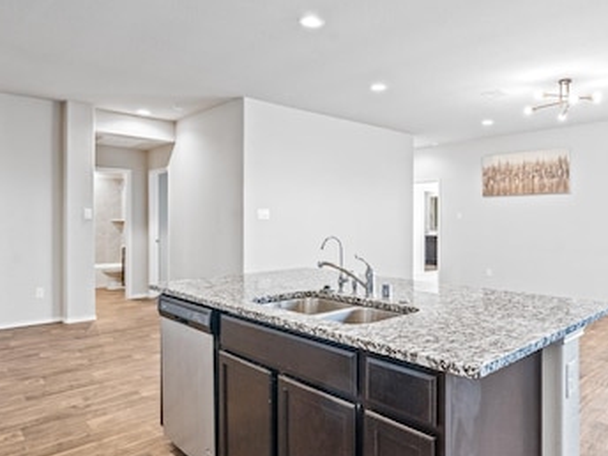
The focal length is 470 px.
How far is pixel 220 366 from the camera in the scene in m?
2.27

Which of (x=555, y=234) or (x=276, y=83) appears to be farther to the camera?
(x=555, y=234)

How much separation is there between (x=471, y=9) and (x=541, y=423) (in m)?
2.43

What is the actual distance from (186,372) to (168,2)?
2.21 m

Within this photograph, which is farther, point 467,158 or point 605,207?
point 467,158

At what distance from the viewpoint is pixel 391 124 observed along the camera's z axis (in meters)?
6.60

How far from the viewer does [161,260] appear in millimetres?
8149

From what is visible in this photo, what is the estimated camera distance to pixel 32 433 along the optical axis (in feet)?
9.93

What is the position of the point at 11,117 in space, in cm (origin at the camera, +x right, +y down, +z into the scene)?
(-321, -125, 574)

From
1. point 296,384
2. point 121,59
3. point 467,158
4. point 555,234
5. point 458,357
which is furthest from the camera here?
point 467,158

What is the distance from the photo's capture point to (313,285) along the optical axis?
8.82 feet

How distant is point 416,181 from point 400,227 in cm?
197

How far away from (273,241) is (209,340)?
3.34m

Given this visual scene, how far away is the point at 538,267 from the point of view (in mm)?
6773

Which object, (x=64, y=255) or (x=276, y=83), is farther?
(x=64, y=255)

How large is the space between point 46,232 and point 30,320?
103 cm

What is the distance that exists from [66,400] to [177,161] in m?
3.91

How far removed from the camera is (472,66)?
3.93 m

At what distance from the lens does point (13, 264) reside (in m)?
5.81

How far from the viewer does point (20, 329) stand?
572cm

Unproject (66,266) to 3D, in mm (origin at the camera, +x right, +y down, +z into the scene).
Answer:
(-2725, 435, 5975)

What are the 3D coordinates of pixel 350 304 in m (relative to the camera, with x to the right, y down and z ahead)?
(0.25, 0.38, 2.30)

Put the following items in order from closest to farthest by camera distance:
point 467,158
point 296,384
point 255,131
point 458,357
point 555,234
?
point 458,357
point 296,384
point 255,131
point 555,234
point 467,158
